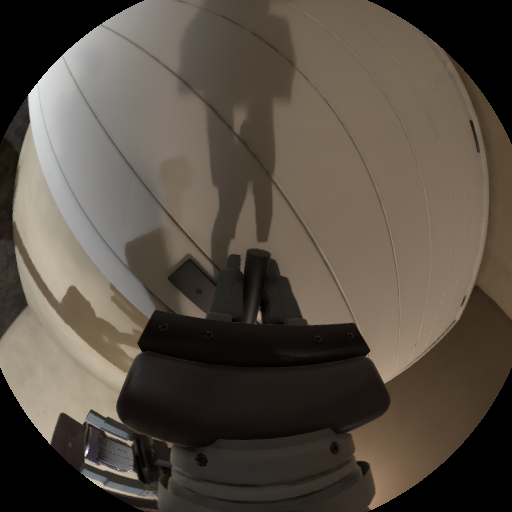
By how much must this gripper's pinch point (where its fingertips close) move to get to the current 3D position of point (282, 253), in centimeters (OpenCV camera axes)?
(3.2, -1.5, 1.8)

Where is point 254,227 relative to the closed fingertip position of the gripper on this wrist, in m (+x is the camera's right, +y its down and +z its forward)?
(0.003, -0.040, 0.005)

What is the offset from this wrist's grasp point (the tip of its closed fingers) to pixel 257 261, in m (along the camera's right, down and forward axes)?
(0.006, -0.009, -0.047)

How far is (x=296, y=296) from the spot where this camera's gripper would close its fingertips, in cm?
7.9

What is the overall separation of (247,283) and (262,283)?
0.033ft

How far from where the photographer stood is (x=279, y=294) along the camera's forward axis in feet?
0.332

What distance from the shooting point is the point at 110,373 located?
0.693 meters

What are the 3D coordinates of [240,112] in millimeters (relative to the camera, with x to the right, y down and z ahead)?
(-14, -127, 110)

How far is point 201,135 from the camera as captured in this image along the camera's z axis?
11.7cm

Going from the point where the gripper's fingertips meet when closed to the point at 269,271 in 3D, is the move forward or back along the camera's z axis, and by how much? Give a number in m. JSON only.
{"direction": "back", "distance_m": 0.026}

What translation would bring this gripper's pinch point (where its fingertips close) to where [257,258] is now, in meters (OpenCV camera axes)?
(0.006, -0.011, -0.048)

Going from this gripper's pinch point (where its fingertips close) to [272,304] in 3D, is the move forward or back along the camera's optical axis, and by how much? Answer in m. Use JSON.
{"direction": "back", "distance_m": 0.059}

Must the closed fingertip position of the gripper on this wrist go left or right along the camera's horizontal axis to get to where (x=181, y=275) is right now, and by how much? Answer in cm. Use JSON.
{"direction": "left", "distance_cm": 7.6}

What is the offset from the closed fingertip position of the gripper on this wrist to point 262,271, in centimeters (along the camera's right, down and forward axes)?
(0.9, -0.3, -4.4)

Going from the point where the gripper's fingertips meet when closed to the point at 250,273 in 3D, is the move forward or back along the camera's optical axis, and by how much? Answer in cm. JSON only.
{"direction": "back", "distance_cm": 4.4}

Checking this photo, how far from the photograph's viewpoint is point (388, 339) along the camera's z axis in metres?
0.286

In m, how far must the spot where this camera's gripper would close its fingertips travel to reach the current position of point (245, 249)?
0.024

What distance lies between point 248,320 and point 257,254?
2.06 inches

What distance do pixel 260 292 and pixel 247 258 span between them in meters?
0.026

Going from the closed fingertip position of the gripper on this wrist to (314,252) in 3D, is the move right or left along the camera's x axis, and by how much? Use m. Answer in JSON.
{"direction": "right", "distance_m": 0.067}
